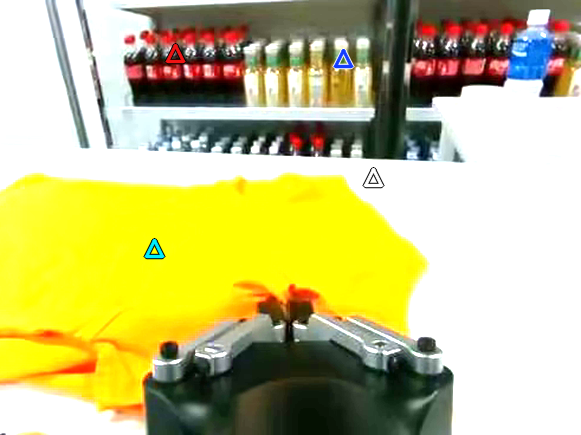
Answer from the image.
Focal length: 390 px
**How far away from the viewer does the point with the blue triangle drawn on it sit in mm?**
1224 mm

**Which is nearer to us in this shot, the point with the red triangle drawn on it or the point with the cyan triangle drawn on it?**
The point with the cyan triangle drawn on it

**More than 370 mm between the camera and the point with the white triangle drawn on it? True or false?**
True

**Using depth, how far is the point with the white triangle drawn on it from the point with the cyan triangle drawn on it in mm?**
306 mm

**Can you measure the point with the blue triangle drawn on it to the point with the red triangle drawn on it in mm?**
554 mm

